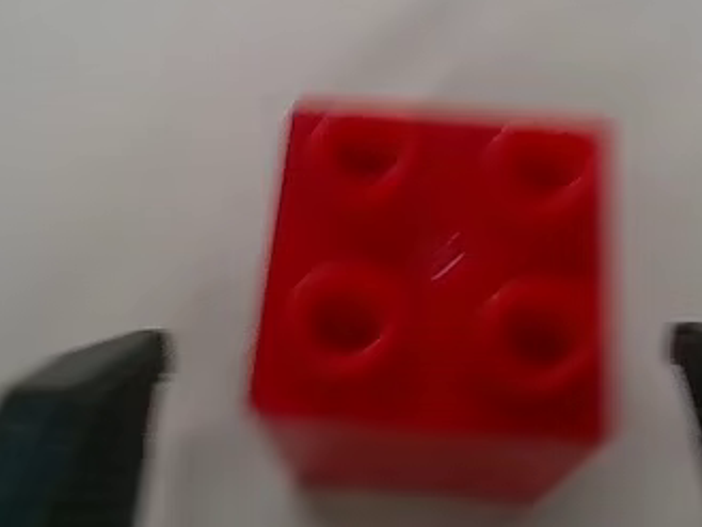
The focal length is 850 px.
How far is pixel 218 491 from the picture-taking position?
0.11m

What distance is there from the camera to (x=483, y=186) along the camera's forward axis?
0.300 feet

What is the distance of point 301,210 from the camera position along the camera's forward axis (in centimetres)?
9.2

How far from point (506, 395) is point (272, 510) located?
40 millimetres

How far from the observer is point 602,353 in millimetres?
82

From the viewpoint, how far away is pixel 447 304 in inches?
3.41

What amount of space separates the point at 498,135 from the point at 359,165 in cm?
1.6

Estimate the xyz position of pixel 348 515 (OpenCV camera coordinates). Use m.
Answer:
(0.000, 0.033, 0.108)

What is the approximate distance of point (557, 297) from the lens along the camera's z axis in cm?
8.4

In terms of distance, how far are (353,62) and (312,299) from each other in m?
0.06

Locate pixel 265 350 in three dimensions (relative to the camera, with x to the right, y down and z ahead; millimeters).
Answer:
(-8, 9, 83)

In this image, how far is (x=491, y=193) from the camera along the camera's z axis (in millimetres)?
91

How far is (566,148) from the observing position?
0.304ft

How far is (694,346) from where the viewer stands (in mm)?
95

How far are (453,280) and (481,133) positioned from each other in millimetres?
18

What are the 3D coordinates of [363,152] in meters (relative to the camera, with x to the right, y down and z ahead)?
(0.001, -0.012, 0.095)

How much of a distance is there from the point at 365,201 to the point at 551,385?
2.8cm

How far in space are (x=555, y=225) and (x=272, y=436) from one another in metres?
0.04
